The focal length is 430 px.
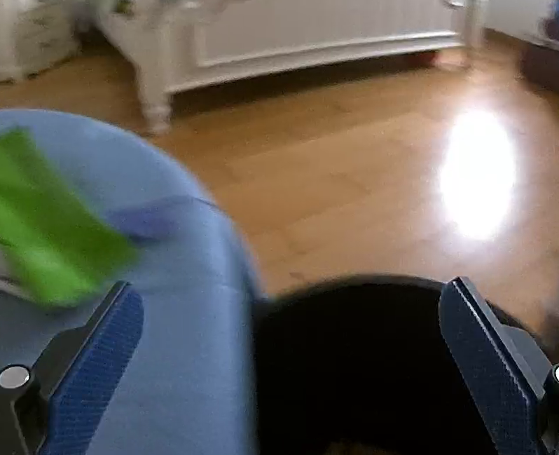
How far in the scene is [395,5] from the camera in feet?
6.01

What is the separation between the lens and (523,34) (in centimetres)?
271.2

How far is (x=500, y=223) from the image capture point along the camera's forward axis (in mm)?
1160

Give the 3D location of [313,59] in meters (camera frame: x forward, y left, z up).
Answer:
(1.779, -0.148, 0.724)

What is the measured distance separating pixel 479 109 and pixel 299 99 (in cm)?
84.5

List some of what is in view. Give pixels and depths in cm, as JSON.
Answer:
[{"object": "black bin", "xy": [353, 341], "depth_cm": 39.2}, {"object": "white bed", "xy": [284, 3], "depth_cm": 154.6}, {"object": "worktop", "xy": [157, 411], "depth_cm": 15.9}, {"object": "green packet", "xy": [37, 222], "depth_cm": 22.7}]

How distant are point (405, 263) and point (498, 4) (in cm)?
292.5

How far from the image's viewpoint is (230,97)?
1839 mm

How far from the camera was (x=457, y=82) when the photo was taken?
2059 millimetres

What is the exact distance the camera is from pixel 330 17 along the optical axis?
1700mm

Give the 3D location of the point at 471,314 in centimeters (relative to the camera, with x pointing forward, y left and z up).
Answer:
(9.3, -4.4, -2.1)

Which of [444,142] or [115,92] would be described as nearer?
[444,142]

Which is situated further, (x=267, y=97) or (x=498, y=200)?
(x=267, y=97)

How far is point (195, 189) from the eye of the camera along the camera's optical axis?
0.28 metres

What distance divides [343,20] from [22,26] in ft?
6.08

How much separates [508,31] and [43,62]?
339.0 centimetres

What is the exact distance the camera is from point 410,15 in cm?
191.7

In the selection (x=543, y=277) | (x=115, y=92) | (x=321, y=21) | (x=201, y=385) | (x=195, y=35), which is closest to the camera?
(x=201, y=385)
